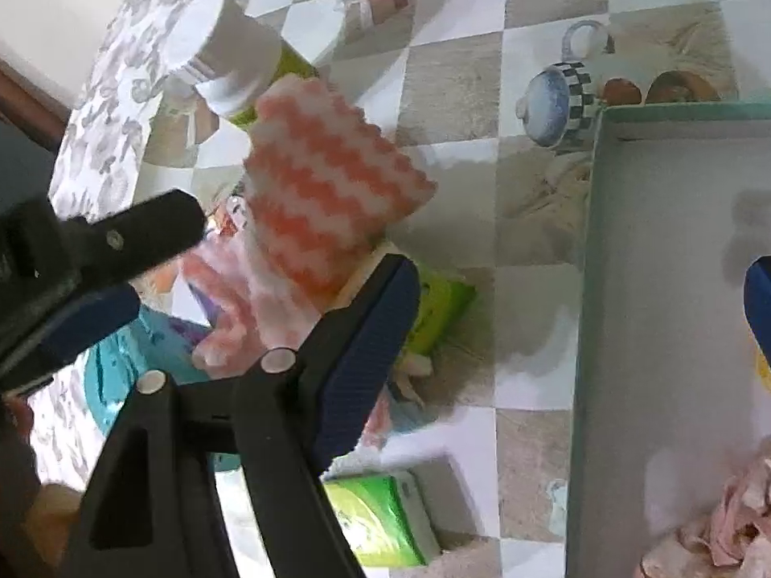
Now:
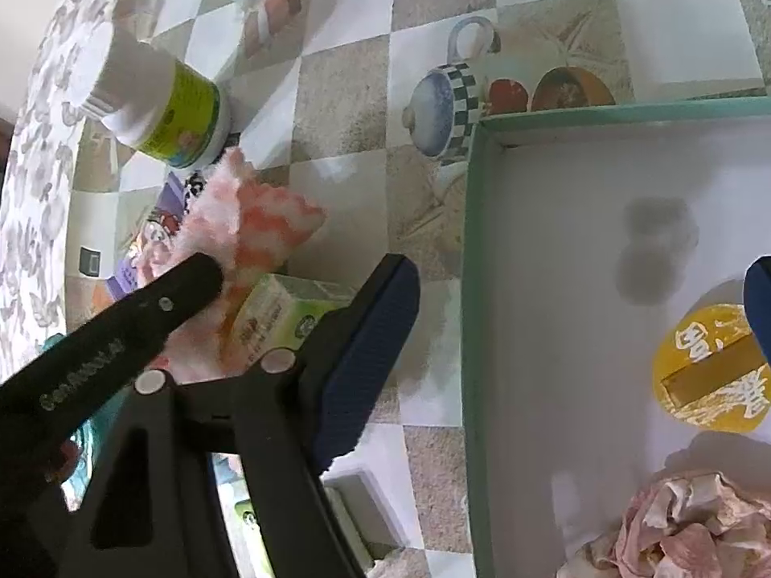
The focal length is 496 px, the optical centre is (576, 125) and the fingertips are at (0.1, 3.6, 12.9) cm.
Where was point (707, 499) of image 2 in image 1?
out of view
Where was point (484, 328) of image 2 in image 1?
[596, 309]
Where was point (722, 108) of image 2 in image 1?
out of view
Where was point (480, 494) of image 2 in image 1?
[578, 477]
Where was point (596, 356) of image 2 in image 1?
[702, 338]
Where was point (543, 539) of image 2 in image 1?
[631, 523]
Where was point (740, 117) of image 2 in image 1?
out of view
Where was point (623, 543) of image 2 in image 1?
[720, 521]
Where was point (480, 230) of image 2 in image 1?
[600, 215]
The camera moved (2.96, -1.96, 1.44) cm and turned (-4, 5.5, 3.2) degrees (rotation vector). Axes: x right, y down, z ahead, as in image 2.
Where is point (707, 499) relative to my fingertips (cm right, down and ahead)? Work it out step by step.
Match in image 1: out of view, so can't triangulate
Depth by eye ≈ 13.9 cm
Right of the camera ≈ 4.8 cm
Down from the camera ≈ 13.8 cm
From the fingertips = (right, down, depth) − fingertips = (4.8, 13.8, 13.9) − (0.1, 3.6, 12.9) = (4.7, 10.2, 1.0) cm
Would closing now pinch that exact spot? no
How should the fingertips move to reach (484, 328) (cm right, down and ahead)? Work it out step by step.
Match in image 1: (596, 309)
Lens distortion: too large to triangulate
Depth by eye ≈ 18.4 cm
Right of the camera ≈ -3.7 cm
Down from the camera ≈ 8.1 cm
From the fingertips = (right, down, depth) − fingertips = (-3.7, 8.1, 18.4) − (0.1, 3.6, 12.9) = (-3.8, 4.5, 5.5) cm
Would closing now pinch that exact spot? no
